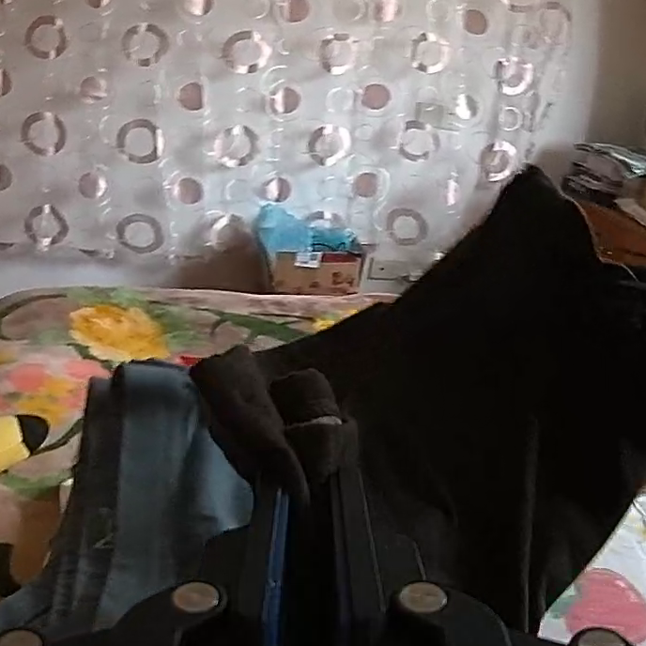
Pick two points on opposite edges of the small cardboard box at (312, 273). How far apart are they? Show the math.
Actual size: about 30.2 cm
Edges: (270, 273), (361, 273)
Size in pixels = 361 - 270 = 91 px
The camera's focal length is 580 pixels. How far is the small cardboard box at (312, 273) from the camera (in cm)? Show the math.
Distance = focal length * actual size / size in pixels = 580 * 30.2 / 91 = 192.5 cm
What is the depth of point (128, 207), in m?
1.835
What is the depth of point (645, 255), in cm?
169.8
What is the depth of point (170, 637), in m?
0.066
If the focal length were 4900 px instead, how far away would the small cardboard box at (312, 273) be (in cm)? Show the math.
Distance = focal length * actual size / size in pixels = 4900 * 30.2 / 91 = 1626.2 cm
